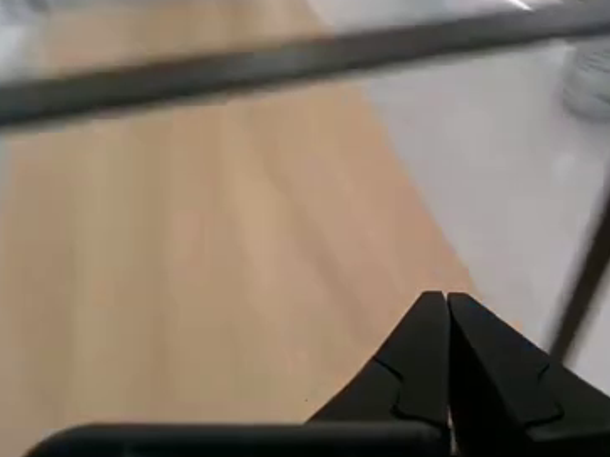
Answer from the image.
| the spot at pixel column 466, row 136 z-depth | 36.3 centimetres. |
| farther target (the spot at pixel column 592, row 7, the spot at pixel column 61, row 37) | The spot at pixel column 61, row 37. |
| the spot at pixel column 333, row 135 camera distance | 29.3 centimetres. |
| the spot at pixel column 190, row 419 distance from lens | 18.7 centimetres. |
| depth at the spot at pixel column 189, row 249 | 24.3 centimetres. |
| the spot at pixel column 61, row 37 / the spot at pixel column 189, row 249 distance | 24.1 centimetres. |
| range to the spot at pixel column 29, row 219 | 26.7 centimetres. |
